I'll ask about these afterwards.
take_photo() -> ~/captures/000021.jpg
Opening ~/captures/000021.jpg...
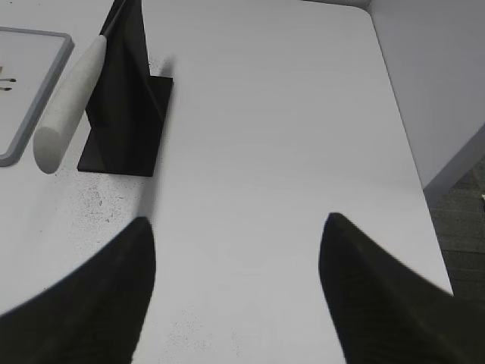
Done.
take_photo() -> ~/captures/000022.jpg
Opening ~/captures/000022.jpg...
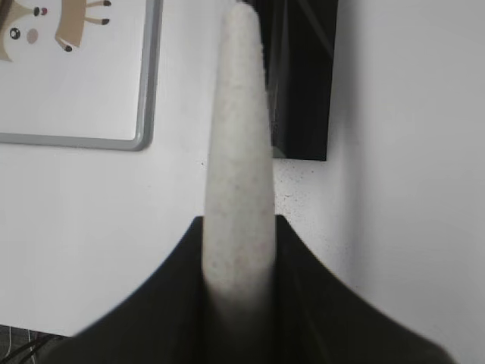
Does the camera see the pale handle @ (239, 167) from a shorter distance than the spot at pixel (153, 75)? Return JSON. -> {"answer": true}
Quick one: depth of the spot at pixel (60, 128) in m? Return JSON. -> {"answer_m": 0.310}
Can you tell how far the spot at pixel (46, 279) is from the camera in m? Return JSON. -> {"answer_m": 0.312}
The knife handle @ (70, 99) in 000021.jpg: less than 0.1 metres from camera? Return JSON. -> {"answer": false}
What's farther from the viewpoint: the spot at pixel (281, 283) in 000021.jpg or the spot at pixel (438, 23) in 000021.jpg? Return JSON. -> {"answer": "spot at pixel (438, 23) in 000021.jpg"}
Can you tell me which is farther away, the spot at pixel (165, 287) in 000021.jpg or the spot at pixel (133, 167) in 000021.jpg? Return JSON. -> {"answer": "spot at pixel (133, 167) in 000021.jpg"}
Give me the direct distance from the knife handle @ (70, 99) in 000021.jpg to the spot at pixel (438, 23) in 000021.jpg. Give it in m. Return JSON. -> {"answer_m": 0.403}
